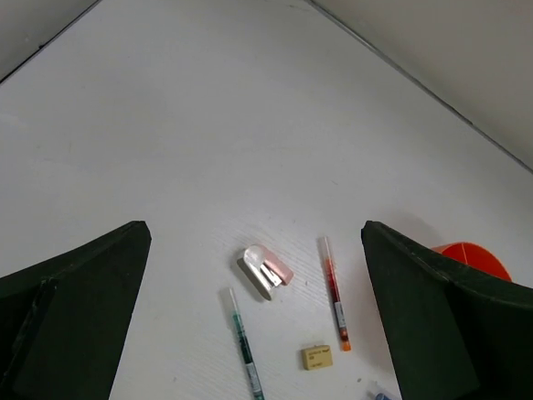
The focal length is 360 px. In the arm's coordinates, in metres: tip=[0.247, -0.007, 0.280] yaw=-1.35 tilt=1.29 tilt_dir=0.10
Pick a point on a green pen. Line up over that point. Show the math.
Green pen: pixel (243, 343)
Going straight down, the gripper lands at: (175, 291)
Gap right in the picture ≈ 0.077 m
Gap up in the picture ≈ -0.053 m
Picture right, in the arm's axes = (cos(yaw), sin(yaw)) = (cos(-1.35), sin(-1.35)) = (0.219, -0.976)
Picture up, in the arm's axes = (-sin(yaw), cos(yaw)) = (0.976, 0.219)
Move = gap right × picture right + gap up × picture up = 0.077 × (0.219, -0.976) + (-0.053) × (0.976, 0.219) = (-0.035, -0.087) m
Target = tip + move = (0.247, -0.007) + (-0.035, -0.087) = (0.212, -0.094) m
Length of the move = √((-0.035)² + (-0.087)²) = 0.094 m
Lined up already (within 0.02 m)? 0.094 ≥ 0.02, so no
